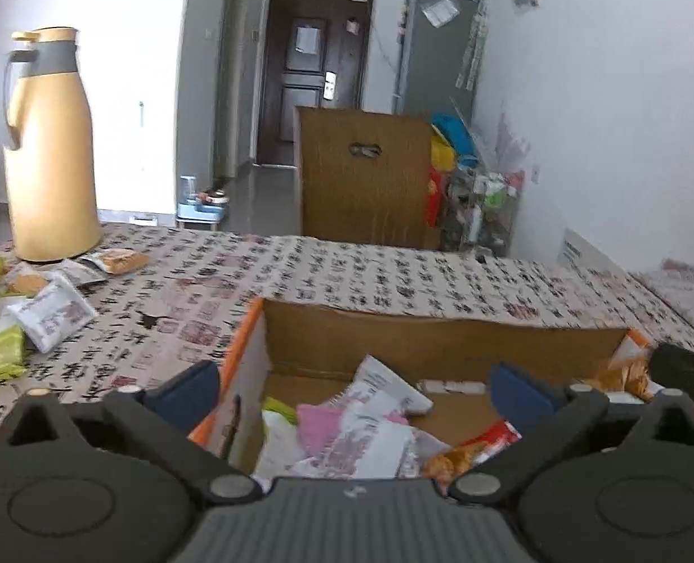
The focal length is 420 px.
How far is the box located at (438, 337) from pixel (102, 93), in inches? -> 111.6 in.
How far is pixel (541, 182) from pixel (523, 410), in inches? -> 72.4 in.
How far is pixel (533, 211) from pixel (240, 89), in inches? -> 116.8 in.
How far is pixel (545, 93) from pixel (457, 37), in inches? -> 47.5 in.
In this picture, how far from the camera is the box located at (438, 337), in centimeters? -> 31.8 cm.
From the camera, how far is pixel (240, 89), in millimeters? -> 3563 mm.
